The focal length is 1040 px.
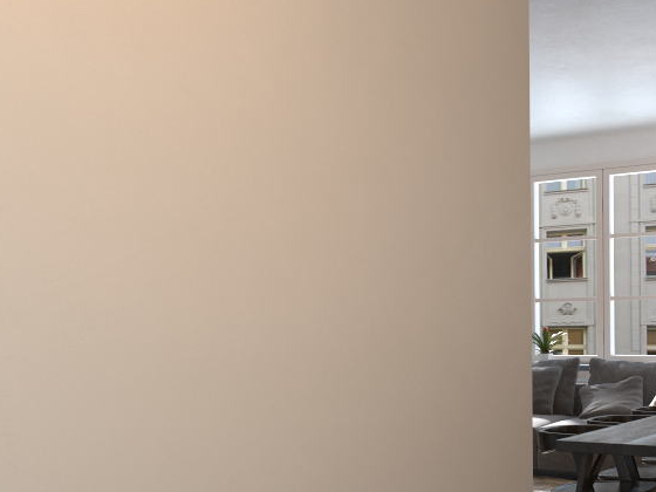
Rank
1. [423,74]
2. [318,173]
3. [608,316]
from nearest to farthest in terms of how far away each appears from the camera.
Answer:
1. [318,173]
2. [423,74]
3. [608,316]

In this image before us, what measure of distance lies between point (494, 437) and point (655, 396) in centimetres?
518

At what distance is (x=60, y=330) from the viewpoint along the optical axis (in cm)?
146

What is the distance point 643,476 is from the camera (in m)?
5.05

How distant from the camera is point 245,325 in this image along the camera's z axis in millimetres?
1794

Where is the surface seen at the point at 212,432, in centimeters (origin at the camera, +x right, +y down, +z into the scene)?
(-19, 31, 171)

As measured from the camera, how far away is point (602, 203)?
29.3ft

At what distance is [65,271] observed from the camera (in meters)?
1.48

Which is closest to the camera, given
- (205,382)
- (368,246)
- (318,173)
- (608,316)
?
(205,382)

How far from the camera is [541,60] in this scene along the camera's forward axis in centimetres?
654

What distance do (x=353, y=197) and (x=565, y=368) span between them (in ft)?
21.8

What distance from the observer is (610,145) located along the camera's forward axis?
893 centimetres

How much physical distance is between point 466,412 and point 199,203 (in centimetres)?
102

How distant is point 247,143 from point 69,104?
1.30 ft

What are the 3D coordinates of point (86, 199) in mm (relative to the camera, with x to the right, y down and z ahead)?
(-351, -66, 1520)

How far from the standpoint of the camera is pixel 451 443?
7.79ft

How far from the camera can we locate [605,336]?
8826 mm

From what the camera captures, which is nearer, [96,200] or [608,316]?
[96,200]

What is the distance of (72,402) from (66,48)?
0.50 meters

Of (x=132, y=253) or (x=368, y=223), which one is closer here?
(x=132, y=253)

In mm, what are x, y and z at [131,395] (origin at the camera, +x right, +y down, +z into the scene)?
(-299, 227, 1564)

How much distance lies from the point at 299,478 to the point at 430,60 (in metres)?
1.01
